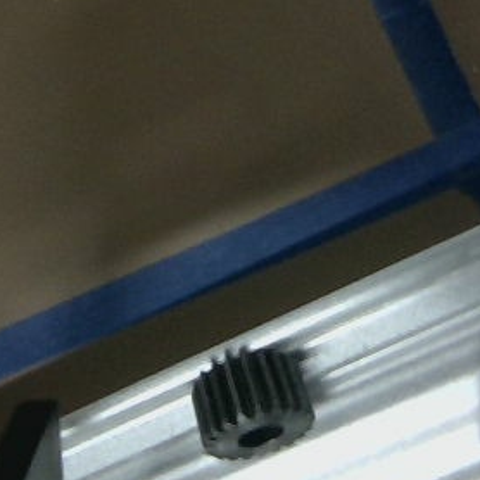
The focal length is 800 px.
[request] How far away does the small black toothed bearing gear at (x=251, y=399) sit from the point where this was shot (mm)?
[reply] 152 mm
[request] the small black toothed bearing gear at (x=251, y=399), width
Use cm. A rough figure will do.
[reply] 2 cm
